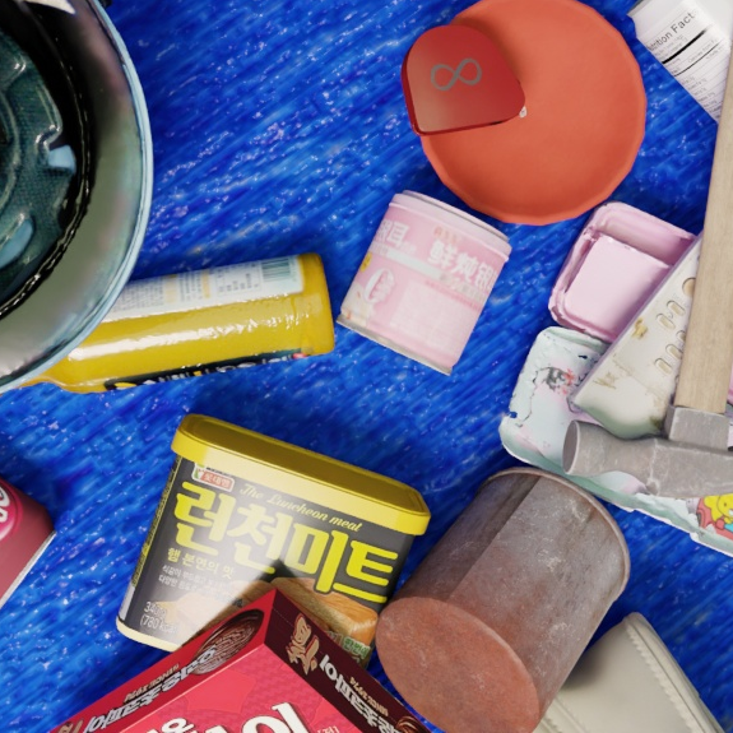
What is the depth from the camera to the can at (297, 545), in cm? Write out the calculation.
Opposite edges: (153, 521), (387, 600)
Actual size parallel to the image plane ≈ 12.4 cm
Apparent size = √((387 − 153)² + (600 − 521)²) = 247 px
Focal length ≈ 1170 px
Distance from the camera = focal length × actual size / apparent size = 1170 × 12.4 / 247 = 58.7 cm
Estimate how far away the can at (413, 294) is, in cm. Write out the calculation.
Opposite edges: (459, 209), (391, 350)
Actual size parallel to the image plane ≈ 8.0 cm
Apparent size = √((459 − 391)² + (350 − 209)²) = 157 px
Distance from the camera = focal length × actual size / apparent size = 1170 × 8.0 / 157 = 59.6 cm
